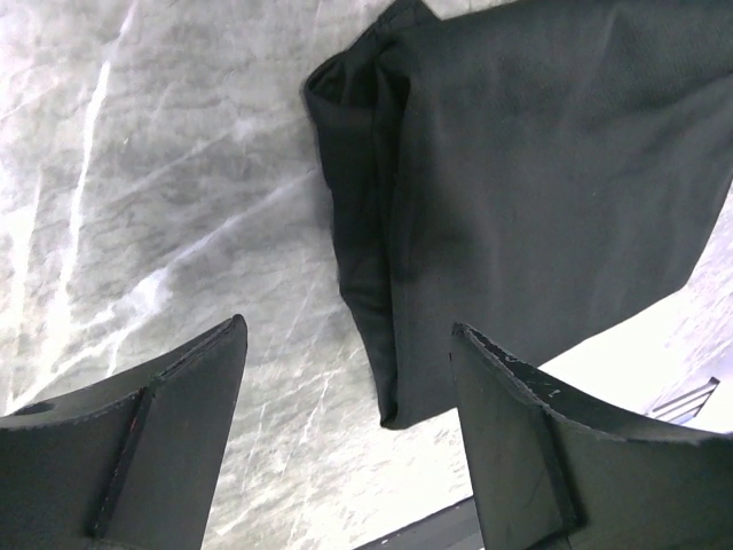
**Question:** If I'm looking through this camera, how far away is the spot at (703,257)? A rough figure will do.
**Answer:** approx. 39cm

**Question:** please estimate depth for the spot at (428,486)
A rough figure will do.
**Answer:** approx. 36cm

**Question:** Find the depth of the spot at (196,195). A rough figure will do.
**Answer:** approx. 15cm

**Question:** Give me the depth of the spot at (521,28). A rough figure will do.
**Answer:** approx. 15cm

**Question:** Does the spot at (33,45) or the spot at (530,427) sit farther from the camera?
**Answer:** the spot at (33,45)

**Question:** what is distance of the spot at (665,343) to the camera
A rough figure will do.
**Answer:** approx. 46cm

